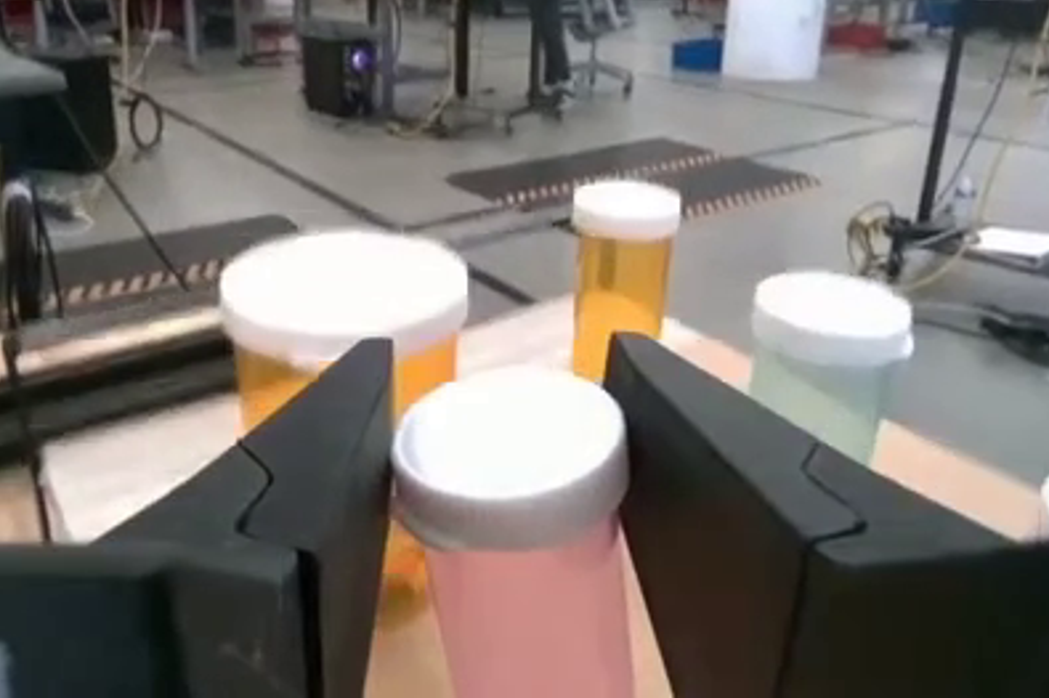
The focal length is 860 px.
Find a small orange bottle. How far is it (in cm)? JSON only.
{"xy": [622, 285], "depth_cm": 22.1}
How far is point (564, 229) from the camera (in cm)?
321.5
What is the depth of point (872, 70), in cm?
548.7
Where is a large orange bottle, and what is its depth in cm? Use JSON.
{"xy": [341, 295], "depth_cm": 15.0}
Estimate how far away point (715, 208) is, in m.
3.411
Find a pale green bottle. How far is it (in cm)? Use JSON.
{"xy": [832, 362], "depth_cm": 15.0}
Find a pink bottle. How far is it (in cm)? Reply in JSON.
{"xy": [503, 524], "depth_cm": 8.9}
